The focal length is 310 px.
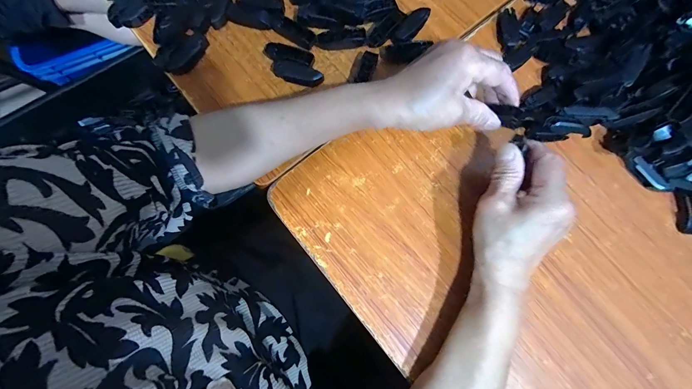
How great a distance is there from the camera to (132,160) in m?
0.247

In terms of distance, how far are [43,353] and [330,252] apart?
213 millimetres

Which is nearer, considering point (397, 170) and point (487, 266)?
point (487, 266)

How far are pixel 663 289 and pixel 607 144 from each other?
15.8cm

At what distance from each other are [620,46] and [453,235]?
0.289 metres

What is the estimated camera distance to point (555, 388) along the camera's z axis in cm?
29.8

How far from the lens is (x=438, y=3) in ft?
1.294

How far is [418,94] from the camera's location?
274 mm

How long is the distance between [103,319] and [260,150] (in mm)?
170

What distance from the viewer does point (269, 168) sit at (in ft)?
1.037

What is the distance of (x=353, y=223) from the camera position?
326 millimetres

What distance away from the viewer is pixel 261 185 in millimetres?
336

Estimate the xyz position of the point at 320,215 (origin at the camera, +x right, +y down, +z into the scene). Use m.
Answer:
(-0.027, 0.022, 0.329)

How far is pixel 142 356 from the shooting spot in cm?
19.9

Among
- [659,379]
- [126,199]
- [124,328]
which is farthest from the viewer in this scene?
[659,379]

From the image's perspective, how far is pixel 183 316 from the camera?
23.5cm

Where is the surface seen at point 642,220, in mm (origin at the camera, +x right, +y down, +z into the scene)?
(317, 28, 337)

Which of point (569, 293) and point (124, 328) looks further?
point (569, 293)

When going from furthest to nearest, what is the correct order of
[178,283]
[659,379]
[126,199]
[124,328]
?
[659,379], [178,283], [126,199], [124,328]

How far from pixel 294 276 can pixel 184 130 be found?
0.726 ft

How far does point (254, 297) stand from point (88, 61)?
28.98 inches

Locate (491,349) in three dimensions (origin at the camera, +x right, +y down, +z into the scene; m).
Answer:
(0.120, 0.128, 0.259)

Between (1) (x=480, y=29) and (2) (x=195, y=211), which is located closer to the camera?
(2) (x=195, y=211)
